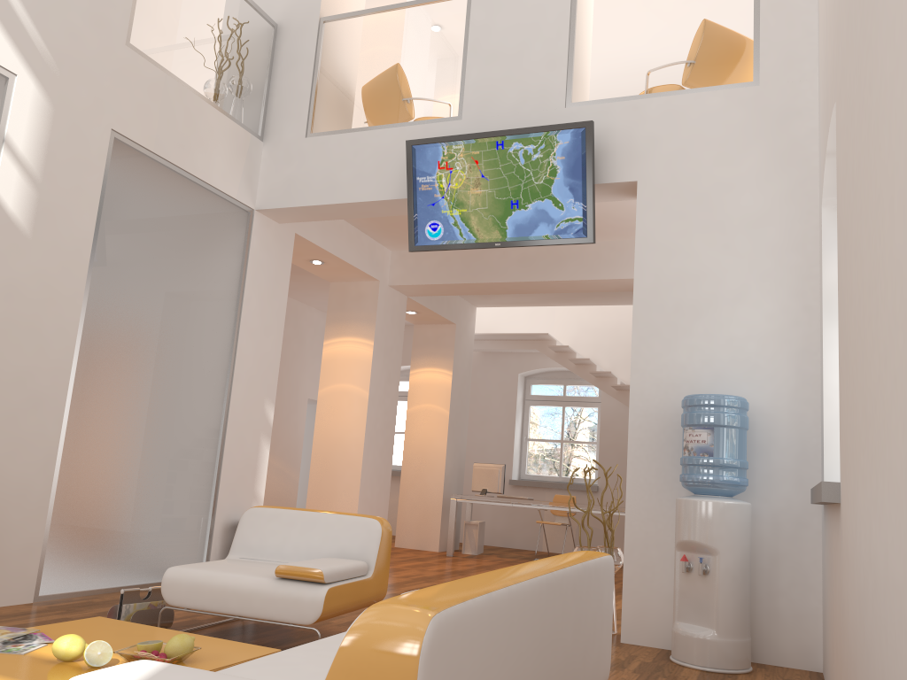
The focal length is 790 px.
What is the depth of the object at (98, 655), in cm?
274.8
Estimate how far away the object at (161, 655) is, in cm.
286.0
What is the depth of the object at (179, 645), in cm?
290.8
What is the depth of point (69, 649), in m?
2.752
